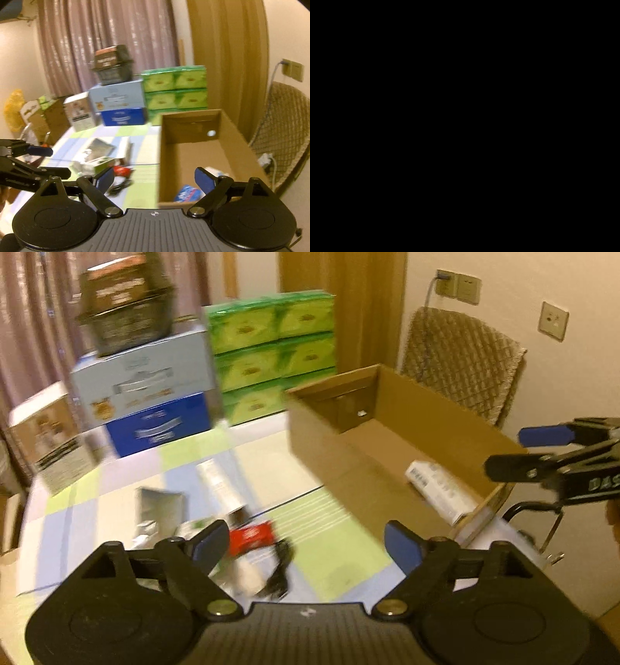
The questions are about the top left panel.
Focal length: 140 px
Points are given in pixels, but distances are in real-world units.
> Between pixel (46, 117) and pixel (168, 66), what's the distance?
1.310 m.
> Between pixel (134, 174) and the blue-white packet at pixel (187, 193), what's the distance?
0.185 m.
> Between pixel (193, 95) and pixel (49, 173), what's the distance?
0.536 m.
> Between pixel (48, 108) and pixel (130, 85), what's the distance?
1.046 m.
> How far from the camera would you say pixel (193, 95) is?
0.546 m.
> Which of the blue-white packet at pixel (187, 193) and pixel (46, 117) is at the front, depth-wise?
The blue-white packet at pixel (187, 193).
